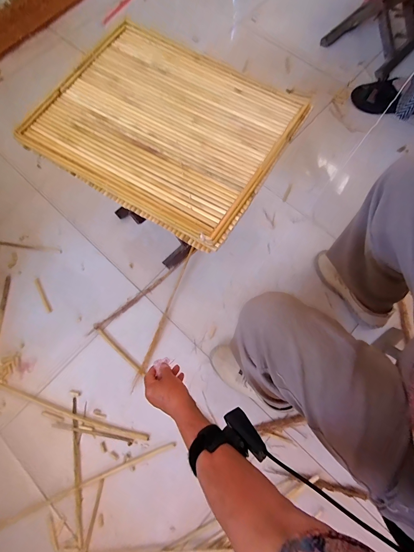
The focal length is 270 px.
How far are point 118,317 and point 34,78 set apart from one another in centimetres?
93.0

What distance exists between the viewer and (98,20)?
3.398 ft

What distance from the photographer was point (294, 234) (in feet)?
2.640

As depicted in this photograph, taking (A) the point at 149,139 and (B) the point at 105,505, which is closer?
(A) the point at 149,139

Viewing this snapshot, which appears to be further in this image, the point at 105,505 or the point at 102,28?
the point at 102,28

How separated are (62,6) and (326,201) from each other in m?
1.195

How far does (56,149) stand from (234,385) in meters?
0.641

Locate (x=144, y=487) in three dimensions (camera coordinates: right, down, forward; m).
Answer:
(-0.147, 0.494, 0.643)

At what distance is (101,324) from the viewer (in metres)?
0.745

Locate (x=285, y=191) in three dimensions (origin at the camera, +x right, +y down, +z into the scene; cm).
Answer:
(23.7, -25.4, 82.6)

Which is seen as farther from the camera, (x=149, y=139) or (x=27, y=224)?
(x=27, y=224)

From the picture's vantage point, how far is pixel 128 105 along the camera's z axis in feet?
1.786

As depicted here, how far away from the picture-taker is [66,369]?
2.353 feet

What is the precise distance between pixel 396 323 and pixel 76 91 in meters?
0.906

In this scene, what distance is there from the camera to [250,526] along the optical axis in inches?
10.06

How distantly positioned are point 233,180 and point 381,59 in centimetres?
83.2

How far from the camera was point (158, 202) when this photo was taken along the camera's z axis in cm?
48.2

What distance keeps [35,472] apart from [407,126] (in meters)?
1.387

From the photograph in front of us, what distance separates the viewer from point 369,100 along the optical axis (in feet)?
2.771

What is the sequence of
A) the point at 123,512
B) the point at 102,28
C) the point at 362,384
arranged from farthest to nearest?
the point at 102,28, the point at 123,512, the point at 362,384

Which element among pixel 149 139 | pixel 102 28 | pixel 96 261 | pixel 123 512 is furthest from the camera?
pixel 102 28

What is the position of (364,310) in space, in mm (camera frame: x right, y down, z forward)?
(380, 84, 662)

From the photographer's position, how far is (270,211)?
81.8 centimetres
